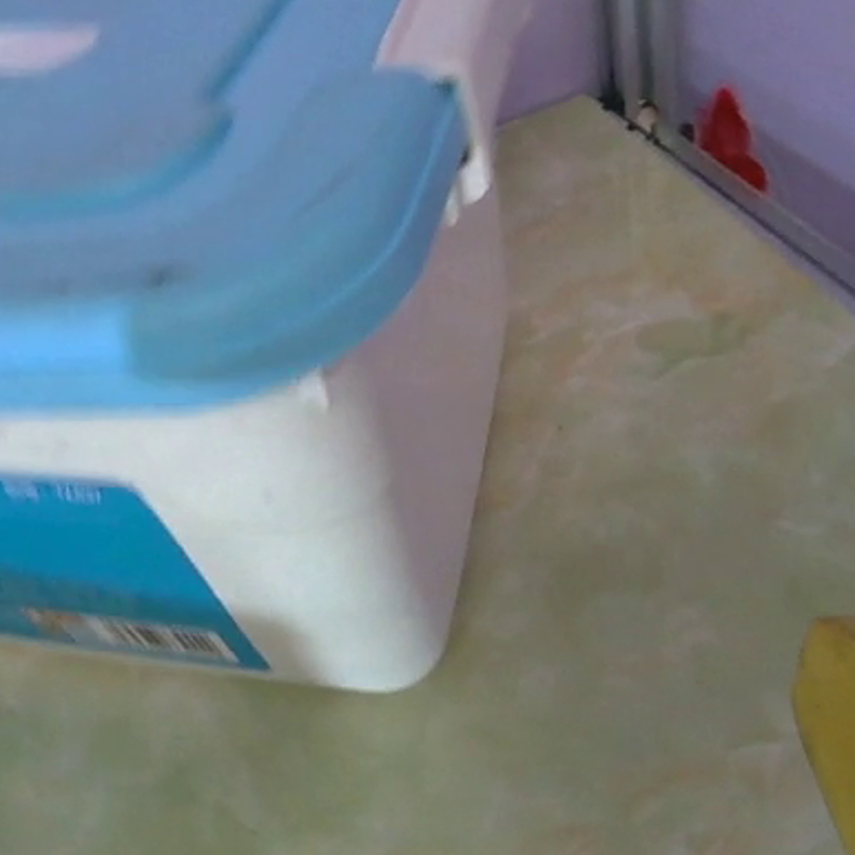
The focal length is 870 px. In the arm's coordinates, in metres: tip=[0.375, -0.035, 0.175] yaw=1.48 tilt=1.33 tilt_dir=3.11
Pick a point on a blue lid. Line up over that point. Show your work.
Blue lid: at (76, 311)
Going straight down, the gripper lands: below the image
Offset right in the image ≈ -0.041 m
Offset up in the image ≈ 0.057 m
Image right, in the arm's axes = (cos(yaw), sin(yaw)) = (cos(1.48), sin(1.48)) = (0.091, 0.996)
Image up, in the arm's axes = (-sin(yaw), cos(yaw)) = (-0.996, 0.091)
Move = offset right × image right + offset up × image up = -0.041 × (0.091, 0.996) + 0.057 × (-0.996, 0.091) = (-0.061, -0.036) m
New position = tip + move = (0.375, -0.035) + (-0.061, -0.036) = (0.314, -0.071) m
Length of the move = √((-0.061)² + (-0.036)²) = 0.071 m
Lined up before moving (within 0.02 m)? 0.071 ≥ 0.02, so no
